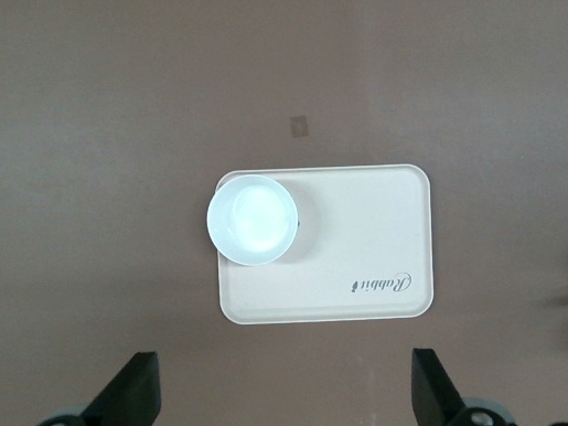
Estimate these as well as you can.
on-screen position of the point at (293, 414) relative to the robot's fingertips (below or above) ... below
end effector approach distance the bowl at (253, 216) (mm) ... 434
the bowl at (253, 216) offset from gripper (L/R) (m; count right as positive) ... -0.076
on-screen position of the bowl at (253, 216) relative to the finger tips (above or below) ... above
